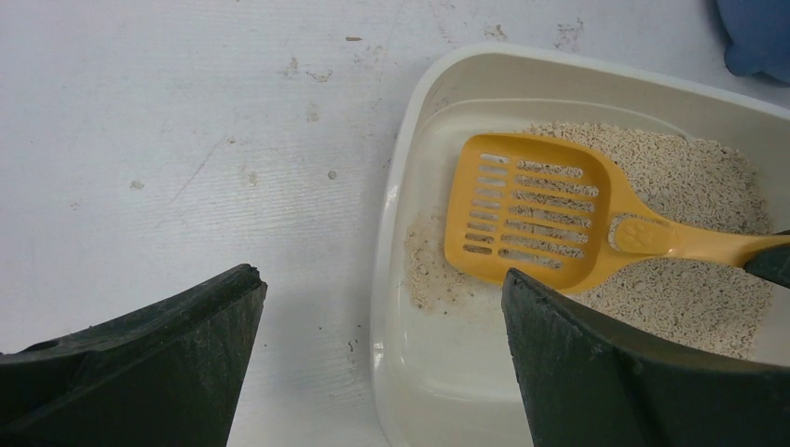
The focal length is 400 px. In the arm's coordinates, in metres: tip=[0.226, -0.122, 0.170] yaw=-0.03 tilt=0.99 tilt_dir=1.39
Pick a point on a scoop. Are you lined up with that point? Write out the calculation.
Scoop: pixel (531, 209)
Spot straight below the gripper: (342, 268)
Offset right in the image: about 0.132 m
Offset up in the image: about 0.043 m
Image right, in the arm's axes = (cos(yaw), sin(yaw)) = (cos(-0.03), sin(-0.03)) = (1.000, -0.030)
Image up, in the arm's axes = (-sin(yaw), cos(yaw)) = (0.030, 1.000)
Move = offset right * image right + offset up * image up = 0.132 * (1.000, -0.030) + 0.043 * (0.030, 1.000) = (0.133, 0.039) m
New position = tip + move = (0.226, -0.122) + (0.133, 0.039) = (0.359, -0.083) m
Length of the move = sqrt(0.133^2 + 0.039^2) = 0.139 m
Lined up (within 0.02 m)? 0.139 >= 0.02, so no
